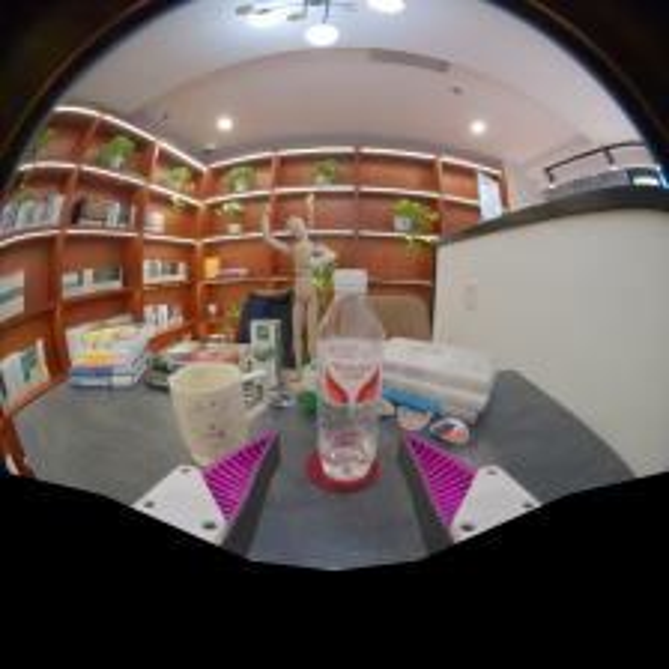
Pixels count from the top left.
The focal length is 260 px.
Can you tell me whether the point at column 255, row 303 or the point at column 279, row 150 is closer to the camera?
The point at column 255, row 303
Let me know whether the point at column 338, row 225 is farther from the camera than 4.3 m. Reply YES or NO.
NO
How distant is the point at column 395, row 156 from the point at column 279, row 150? I need it in m.
1.12 m
Guess how far the point at column 324, row 210 is from the lens. I need it in m.
2.29 m
